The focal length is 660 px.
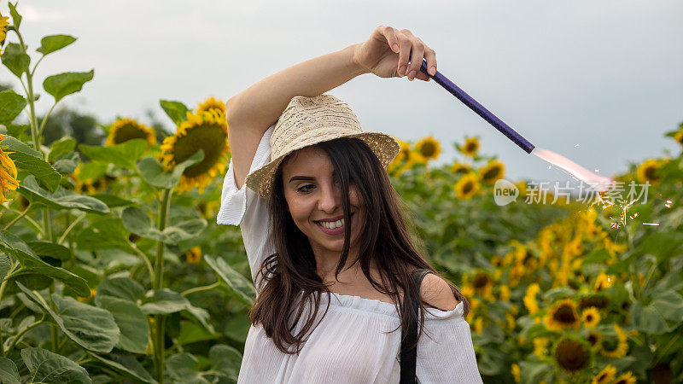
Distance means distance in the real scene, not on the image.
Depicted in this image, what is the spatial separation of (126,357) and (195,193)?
0.64 metres

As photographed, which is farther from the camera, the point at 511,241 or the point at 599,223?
the point at 511,241

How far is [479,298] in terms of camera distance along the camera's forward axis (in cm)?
318

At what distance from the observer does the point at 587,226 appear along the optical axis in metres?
3.53

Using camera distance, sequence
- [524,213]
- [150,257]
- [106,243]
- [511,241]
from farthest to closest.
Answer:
[524,213], [511,241], [150,257], [106,243]

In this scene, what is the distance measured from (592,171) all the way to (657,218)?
1.76 meters

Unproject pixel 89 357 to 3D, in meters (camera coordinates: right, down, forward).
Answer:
(-0.58, 0.38, 1.52)

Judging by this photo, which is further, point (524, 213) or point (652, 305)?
point (524, 213)

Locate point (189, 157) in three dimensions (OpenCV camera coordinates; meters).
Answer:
(-0.42, -0.10, 1.81)

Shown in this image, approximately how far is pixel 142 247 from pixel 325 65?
3.21 feet

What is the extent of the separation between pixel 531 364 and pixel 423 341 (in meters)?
1.40

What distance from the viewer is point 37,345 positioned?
1.69 m

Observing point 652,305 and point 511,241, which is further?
point 511,241

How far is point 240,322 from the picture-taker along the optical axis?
2.36 m

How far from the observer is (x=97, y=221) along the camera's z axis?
5.72ft

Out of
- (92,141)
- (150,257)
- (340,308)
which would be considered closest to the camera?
(340,308)

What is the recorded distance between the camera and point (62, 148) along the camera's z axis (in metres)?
1.66

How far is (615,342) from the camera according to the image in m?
2.42

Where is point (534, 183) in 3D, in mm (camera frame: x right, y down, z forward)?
(399, -17, 1362)

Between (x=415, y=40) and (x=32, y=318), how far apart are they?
1087mm

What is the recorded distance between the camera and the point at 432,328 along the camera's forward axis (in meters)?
1.28

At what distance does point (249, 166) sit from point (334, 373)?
1.68 feet

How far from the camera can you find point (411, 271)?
138 centimetres
